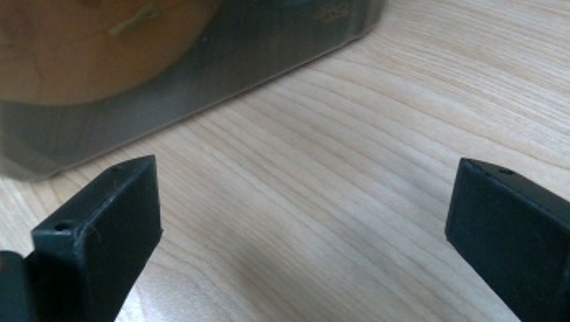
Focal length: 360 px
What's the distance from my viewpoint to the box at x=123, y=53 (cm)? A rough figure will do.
Maybe 12 cm.

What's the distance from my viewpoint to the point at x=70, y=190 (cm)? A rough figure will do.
Maybe 15 cm.

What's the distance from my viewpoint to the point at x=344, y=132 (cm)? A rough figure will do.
Maybe 15 cm.

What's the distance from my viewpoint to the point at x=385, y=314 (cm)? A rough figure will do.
Maybe 12 cm.

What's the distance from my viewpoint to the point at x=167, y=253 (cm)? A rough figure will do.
Maybe 13 cm.

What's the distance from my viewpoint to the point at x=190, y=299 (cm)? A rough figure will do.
Maybe 12 cm.

